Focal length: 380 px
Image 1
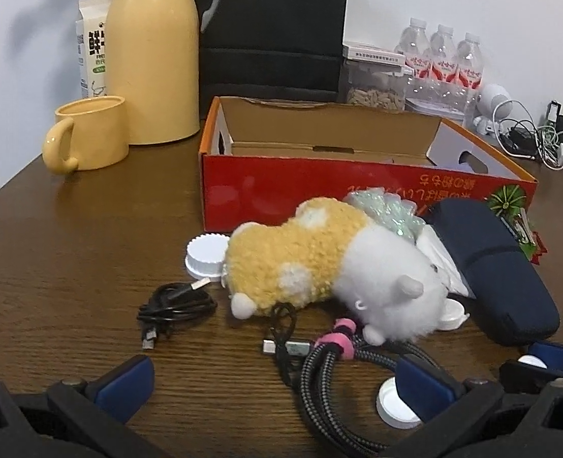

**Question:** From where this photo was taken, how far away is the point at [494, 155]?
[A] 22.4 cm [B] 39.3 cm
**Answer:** [B]

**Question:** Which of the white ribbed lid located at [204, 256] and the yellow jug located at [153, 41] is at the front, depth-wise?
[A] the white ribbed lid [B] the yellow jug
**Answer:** [A]

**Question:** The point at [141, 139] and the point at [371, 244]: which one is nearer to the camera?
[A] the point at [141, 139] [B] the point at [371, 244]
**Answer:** [B]

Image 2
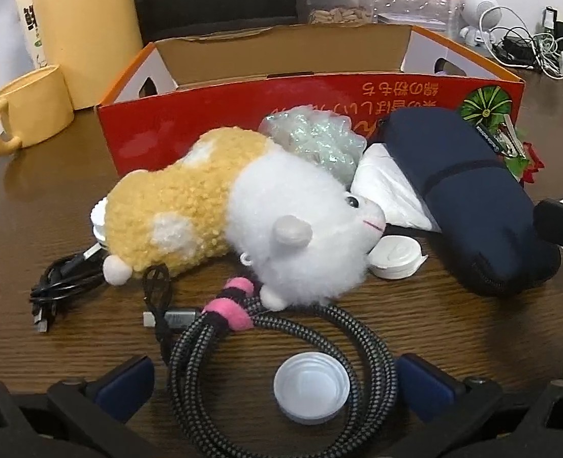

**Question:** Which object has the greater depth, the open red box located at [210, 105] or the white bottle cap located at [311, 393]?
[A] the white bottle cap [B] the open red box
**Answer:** [B]

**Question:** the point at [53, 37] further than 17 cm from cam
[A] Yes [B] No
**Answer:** [A]

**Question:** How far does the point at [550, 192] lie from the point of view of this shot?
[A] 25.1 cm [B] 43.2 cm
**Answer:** [A]

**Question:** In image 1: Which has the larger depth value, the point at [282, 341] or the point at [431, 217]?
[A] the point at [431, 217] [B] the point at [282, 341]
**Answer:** [A]

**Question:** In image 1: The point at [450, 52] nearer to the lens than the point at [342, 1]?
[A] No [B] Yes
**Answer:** [A]

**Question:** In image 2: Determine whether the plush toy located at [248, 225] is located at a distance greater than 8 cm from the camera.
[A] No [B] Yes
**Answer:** [B]

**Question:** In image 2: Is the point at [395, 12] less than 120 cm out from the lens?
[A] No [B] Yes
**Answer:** [B]

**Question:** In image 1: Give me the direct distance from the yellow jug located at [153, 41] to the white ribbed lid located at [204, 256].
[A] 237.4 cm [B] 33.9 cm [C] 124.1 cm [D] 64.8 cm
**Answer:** [B]

